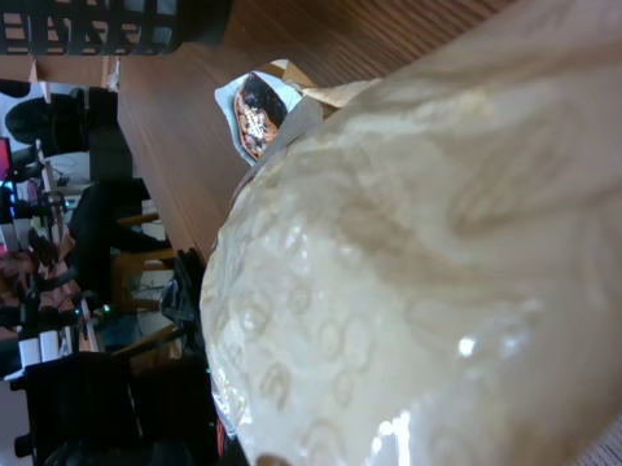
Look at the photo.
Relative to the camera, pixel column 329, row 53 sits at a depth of 24 cm.
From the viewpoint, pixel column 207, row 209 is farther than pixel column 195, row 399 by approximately 8 cm.
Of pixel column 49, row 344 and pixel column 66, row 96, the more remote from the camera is pixel column 66, row 96.
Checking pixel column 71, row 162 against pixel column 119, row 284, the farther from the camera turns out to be pixel column 71, row 162.
